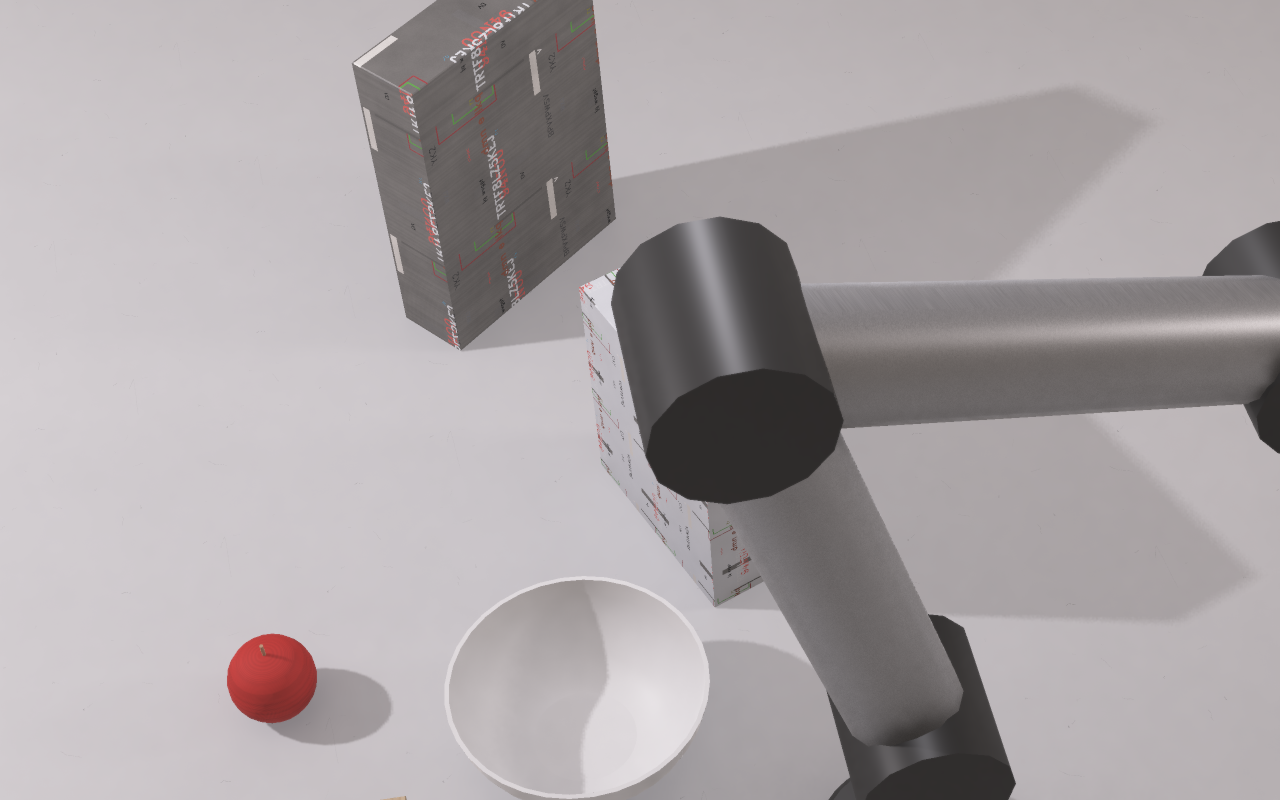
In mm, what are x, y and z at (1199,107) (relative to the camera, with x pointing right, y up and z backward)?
(470, 246, -1845)

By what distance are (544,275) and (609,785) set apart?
1.572ft

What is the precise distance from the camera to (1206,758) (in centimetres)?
142.9

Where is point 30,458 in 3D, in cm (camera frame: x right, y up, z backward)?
(-46.5, -4.5, -167.3)

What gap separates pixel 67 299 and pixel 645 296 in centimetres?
91.5

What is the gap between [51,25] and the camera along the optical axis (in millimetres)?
2027

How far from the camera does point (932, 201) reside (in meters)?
1.792

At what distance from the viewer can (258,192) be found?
1855 millimetres

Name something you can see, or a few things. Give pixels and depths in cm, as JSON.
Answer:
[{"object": "box", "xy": [486, 153], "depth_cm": 162.1}]

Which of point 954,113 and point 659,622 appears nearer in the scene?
point 659,622

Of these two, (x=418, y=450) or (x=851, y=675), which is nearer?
(x=851, y=675)

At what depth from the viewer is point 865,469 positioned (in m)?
1.609

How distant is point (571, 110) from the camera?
168.0 cm

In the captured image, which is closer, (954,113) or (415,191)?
(415,191)

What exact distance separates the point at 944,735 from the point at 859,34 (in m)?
0.884

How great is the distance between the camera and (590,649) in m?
1.497

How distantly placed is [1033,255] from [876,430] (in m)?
0.222

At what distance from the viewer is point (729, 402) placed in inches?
37.84
